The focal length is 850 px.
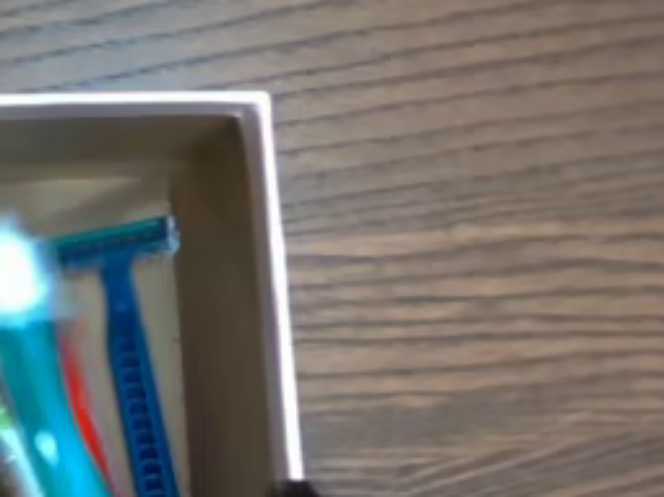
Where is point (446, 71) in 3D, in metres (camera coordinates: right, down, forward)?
(0.036, -0.059, 0.292)

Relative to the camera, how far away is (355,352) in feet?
0.901

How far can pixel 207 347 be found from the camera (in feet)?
0.730

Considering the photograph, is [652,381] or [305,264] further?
[652,381]

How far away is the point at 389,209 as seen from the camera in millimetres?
282

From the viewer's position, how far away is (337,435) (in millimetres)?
271

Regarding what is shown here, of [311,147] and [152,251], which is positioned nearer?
[152,251]

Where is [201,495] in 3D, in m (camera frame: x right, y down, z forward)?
(-0.037, 0.069, 0.238)

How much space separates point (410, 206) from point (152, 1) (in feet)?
0.346

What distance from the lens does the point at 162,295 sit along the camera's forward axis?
0.253m

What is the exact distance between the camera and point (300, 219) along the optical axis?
27.1 cm

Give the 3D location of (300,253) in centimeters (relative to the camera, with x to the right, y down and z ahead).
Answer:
(-1.1, 0.2, 27.0)

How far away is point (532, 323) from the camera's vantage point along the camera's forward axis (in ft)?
0.974

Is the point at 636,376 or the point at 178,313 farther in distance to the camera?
the point at 636,376

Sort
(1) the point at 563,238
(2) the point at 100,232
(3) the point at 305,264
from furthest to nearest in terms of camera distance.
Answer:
(1) the point at 563,238
(3) the point at 305,264
(2) the point at 100,232

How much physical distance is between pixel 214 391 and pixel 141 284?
5.1 centimetres

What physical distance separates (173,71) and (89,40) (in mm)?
28

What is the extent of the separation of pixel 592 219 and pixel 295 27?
119 mm

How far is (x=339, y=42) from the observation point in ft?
0.917

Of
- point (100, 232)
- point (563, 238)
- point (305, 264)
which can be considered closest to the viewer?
point (100, 232)

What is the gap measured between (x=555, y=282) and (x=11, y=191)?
0.587 ft

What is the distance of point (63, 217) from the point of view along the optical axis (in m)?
0.244

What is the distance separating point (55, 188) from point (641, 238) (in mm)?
196
